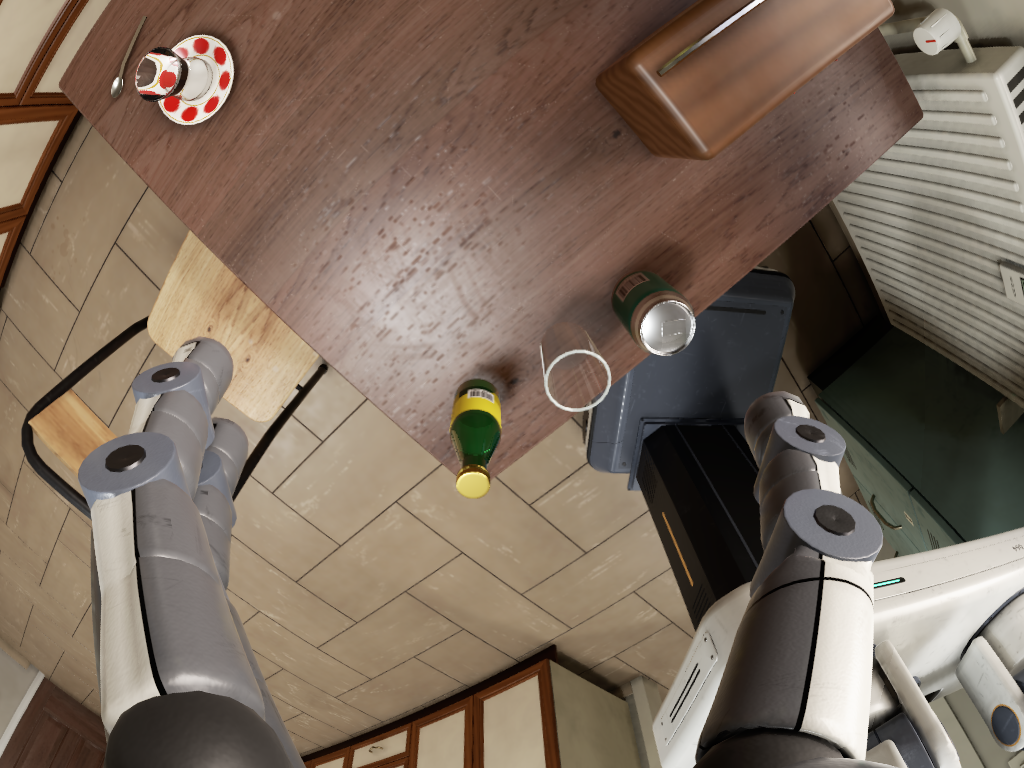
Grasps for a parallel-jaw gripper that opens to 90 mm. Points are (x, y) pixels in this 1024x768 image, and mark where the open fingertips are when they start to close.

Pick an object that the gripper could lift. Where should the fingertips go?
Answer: [[534, 382], [612, 354]]

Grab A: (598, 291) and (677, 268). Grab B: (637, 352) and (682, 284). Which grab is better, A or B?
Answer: B

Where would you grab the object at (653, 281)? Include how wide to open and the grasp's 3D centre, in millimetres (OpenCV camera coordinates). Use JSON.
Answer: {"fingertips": [[624, 345], [688, 285]], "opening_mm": 88, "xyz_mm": [141, -67, 500]}

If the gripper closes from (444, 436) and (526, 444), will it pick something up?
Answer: No

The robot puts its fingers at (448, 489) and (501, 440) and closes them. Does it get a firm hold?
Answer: Yes

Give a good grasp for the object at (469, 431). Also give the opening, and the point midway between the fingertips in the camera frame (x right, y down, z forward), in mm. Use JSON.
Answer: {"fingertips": [[446, 458], [501, 460]], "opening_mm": 51, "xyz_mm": [-36, 71, 489]}

